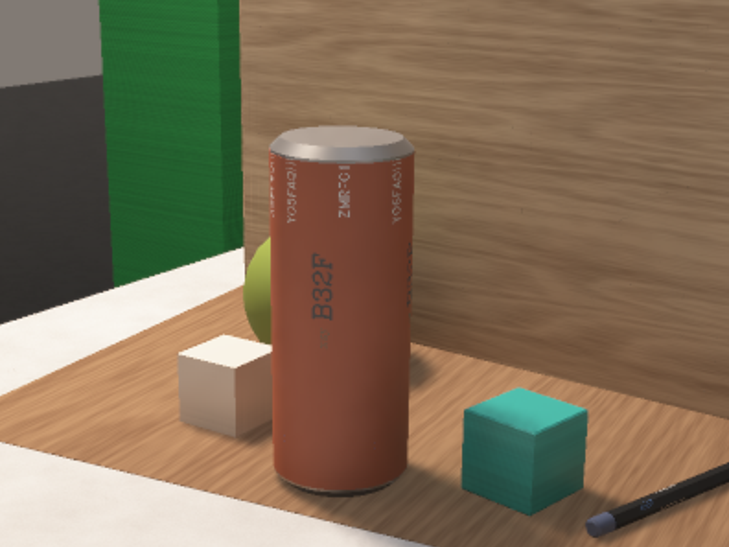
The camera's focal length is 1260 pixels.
The image puts the can at (341, 306) at a depth of 45 centimetres.
The camera is separated from the pencil at (667, 498) by 47 centimetres.
The image puts the block at (523, 450) at a depth of 46 centimetres.
Seen from the camera, the point at (439, 295) lies at a depth of 63 centimetres.
From the lens, the point at (424, 317) is about 64 centimetres away.
The range from the camera to the cube at (225, 385) is 53 centimetres.
The Euclidean distance from the can at (341, 306) to the block at (523, 450) measures 9 centimetres.
Behind the point at (275, 223), at a greater camera distance, sits the point at (159, 159), by 155 centimetres.
